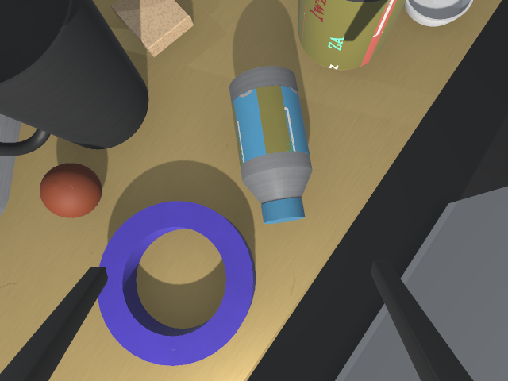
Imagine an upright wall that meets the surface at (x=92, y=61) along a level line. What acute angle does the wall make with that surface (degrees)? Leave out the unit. 4
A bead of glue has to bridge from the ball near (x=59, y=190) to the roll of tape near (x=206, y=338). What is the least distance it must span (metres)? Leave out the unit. 0.029
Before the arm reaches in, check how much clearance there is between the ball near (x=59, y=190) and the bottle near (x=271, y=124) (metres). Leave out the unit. 0.112
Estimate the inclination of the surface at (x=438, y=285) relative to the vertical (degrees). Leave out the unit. 0
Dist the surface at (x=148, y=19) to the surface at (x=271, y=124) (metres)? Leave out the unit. 0.160
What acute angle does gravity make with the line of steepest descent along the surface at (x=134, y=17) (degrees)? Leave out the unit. 90
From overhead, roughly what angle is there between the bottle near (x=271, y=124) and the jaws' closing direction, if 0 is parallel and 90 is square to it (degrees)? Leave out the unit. 83
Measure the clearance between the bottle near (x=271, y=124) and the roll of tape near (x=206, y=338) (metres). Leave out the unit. 0.019
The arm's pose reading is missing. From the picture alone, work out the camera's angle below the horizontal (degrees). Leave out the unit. 79
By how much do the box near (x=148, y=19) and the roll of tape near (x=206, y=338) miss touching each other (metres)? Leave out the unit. 0.136
